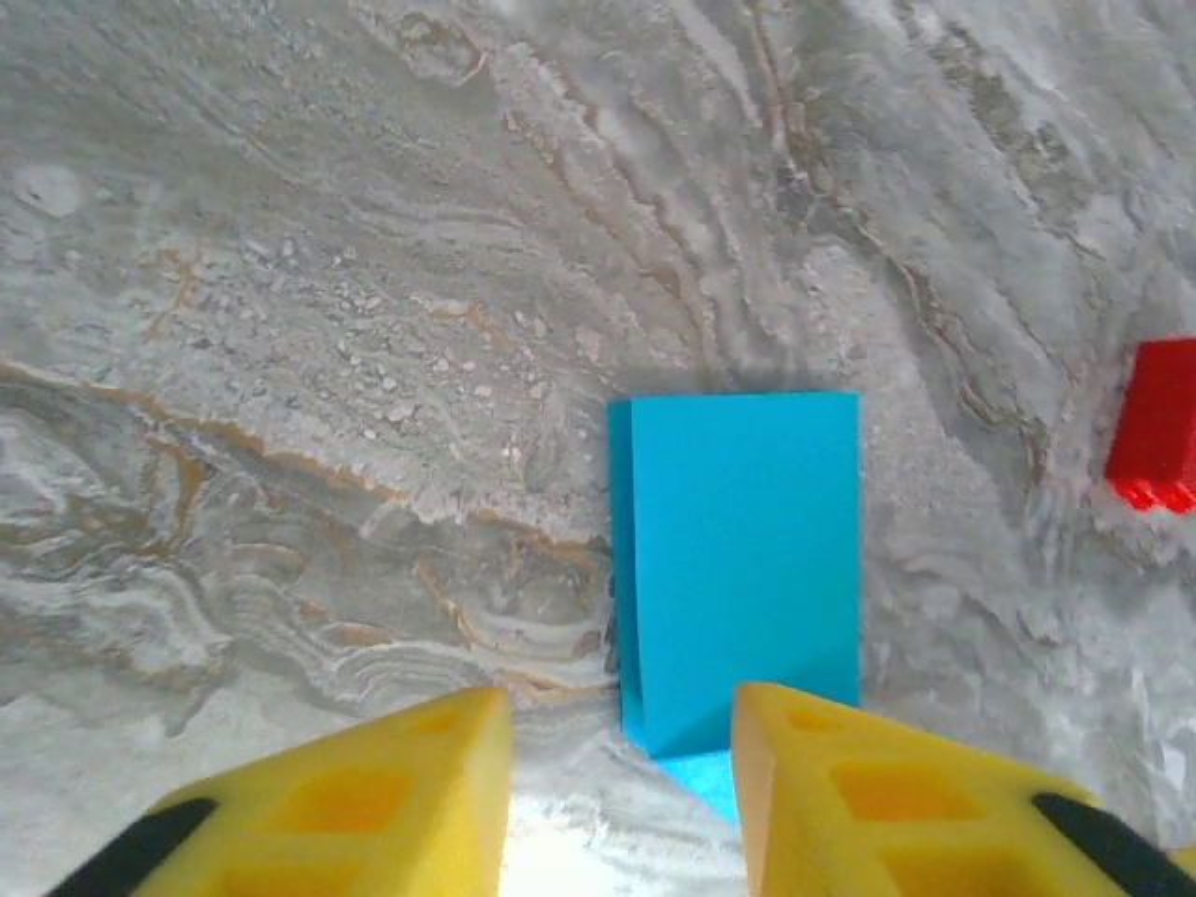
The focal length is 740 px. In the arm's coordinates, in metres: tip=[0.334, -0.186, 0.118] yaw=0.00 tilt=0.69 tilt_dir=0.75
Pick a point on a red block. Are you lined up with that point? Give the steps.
Red block: at (1152, 458)
Where the gripper would land if lowered vertically: (398, 591)
Error right in the image ≈ 0.343 m
Error up in the image ≈ 0.031 m
Image right, in the arm's axes = (cos(yaw), sin(yaw)) = (cos(0.00), sin(0.00)) = (1.000, 0.000)
Image up, in the arm's axes = (-sin(yaw), cos(yaw)) = (0.000, 1.000)
Move = error right × image right + error up × image up = 0.343 × (1.000, 0.000) + 0.031 × (0.000, 1.000) = (0.343, 0.031) m
New position = tip + move = (0.334, -0.186) + (0.343, 0.031) = (0.677, -0.155) m
Length of the move = √(0.343² + 0.031²) = 0.344 m
Lined up (within 0.02 m)? 0.344 ≥ 0.02, so no
